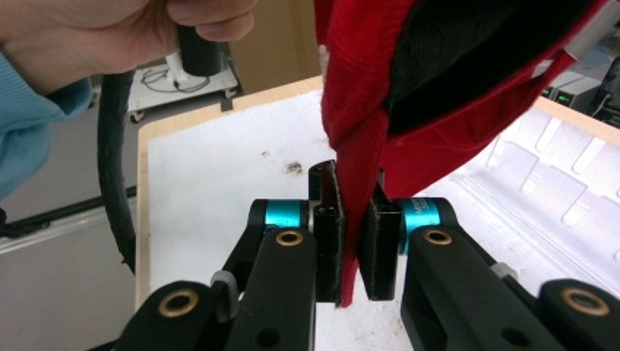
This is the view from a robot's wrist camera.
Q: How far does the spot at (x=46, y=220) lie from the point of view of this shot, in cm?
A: 132.0 centimetres
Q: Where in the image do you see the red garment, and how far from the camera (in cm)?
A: (x=366, y=110), 7.4 centimetres
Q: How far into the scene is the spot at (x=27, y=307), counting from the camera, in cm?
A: 103.9 centimetres
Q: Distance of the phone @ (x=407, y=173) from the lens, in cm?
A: no phone in view
